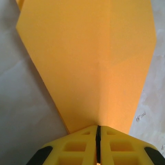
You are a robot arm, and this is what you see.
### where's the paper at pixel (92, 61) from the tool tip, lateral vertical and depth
Left 0.003 m, up 0.049 m, forward 0.006 m

